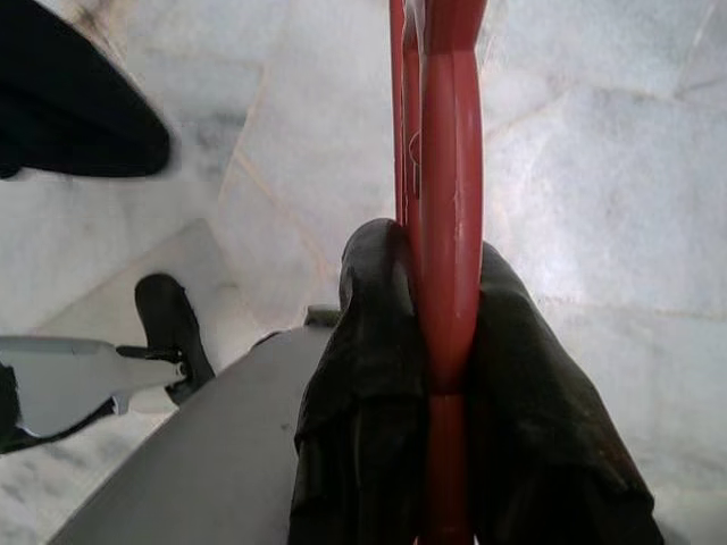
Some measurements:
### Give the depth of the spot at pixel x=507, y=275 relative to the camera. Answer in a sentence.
It's roughly 7.3 cm from the lens.

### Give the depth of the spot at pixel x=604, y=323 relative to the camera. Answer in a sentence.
It's roughly 65.2 cm from the lens.

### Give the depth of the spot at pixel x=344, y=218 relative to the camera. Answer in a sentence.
It's roughly 63.1 cm from the lens.

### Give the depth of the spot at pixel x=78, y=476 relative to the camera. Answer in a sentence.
It's roughly 66.9 cm from the lens.

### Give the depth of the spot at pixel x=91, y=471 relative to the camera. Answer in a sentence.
It's roughly 66.8 cm from the lens.

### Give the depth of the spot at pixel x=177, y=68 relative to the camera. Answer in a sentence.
It's roughly 62.4 cm from the lens.

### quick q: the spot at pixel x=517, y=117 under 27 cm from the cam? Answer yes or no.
No.

